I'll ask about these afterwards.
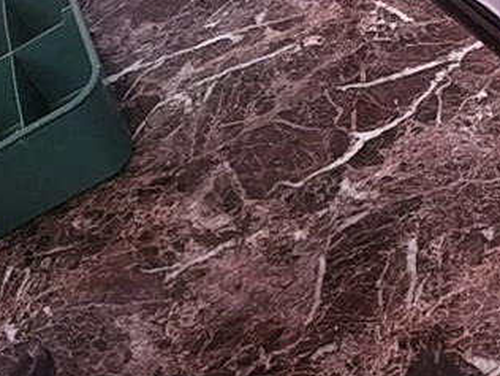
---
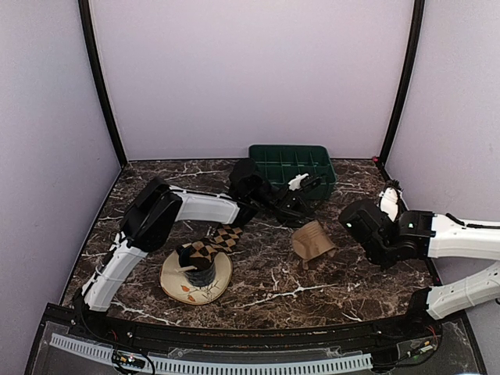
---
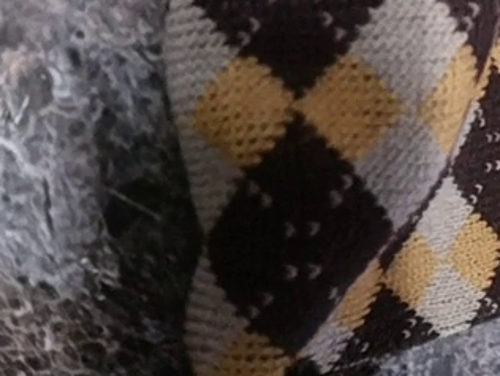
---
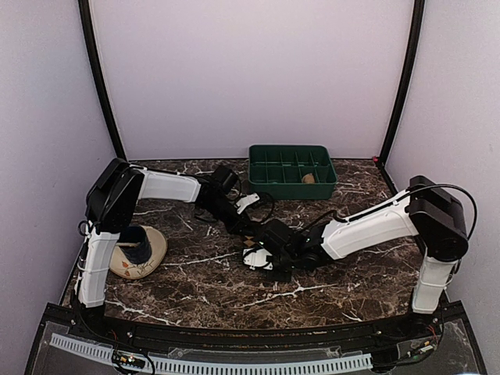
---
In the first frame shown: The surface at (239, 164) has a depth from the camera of 14.1 inches.
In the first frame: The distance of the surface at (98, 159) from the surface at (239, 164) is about 3.7 inches.
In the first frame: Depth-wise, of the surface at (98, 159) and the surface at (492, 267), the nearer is the surface at (492, 267).
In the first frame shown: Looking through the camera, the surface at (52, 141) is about 12.5 inches away.
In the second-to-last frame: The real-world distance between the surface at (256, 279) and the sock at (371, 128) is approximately 0.9 inches.
